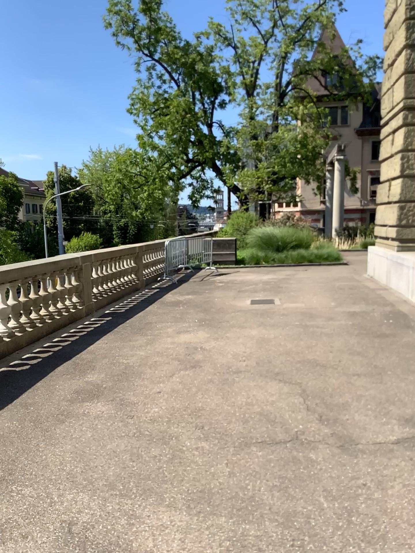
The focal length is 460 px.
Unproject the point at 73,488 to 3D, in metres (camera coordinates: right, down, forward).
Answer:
(-0.79, 1.29, 2.73)

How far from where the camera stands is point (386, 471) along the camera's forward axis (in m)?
2.72

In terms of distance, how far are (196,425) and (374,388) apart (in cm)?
165

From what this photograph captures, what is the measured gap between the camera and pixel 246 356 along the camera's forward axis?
4.99m

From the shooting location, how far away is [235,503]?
2.48 metres

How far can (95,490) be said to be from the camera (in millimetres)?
2695

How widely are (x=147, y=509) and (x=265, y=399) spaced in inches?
64.7

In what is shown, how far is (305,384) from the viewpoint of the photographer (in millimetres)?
4172

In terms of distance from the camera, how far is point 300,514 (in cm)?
236

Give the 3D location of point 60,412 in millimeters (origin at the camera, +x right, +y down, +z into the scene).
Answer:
(-1230, 1198, 3865)

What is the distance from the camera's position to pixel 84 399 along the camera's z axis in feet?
13.6

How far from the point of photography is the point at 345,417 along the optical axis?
3.49m

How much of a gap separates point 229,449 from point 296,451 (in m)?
0.44

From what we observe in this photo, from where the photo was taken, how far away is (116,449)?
3.17 meters

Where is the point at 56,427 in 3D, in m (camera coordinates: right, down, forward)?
(-1.17, 1.22, 3.57)
